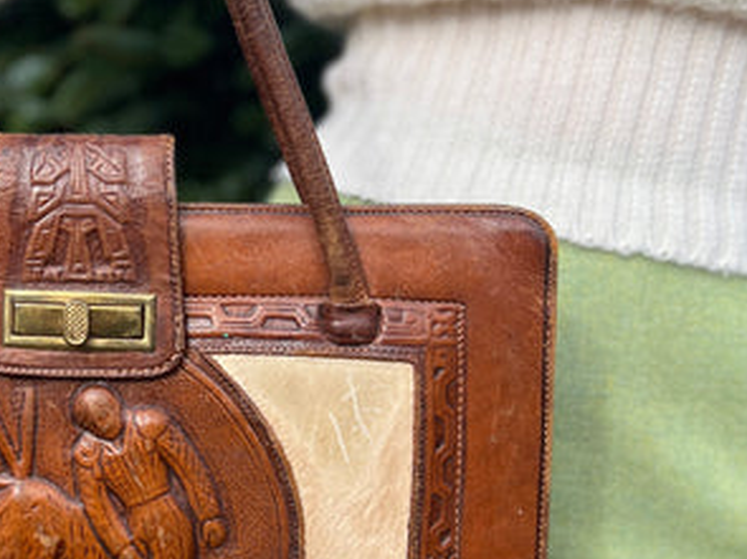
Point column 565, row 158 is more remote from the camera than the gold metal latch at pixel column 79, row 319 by 10.0 cm.
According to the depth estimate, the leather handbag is 61.8 cm from the camera.
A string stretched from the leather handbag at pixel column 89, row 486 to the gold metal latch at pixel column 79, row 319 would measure 5.5 cm.
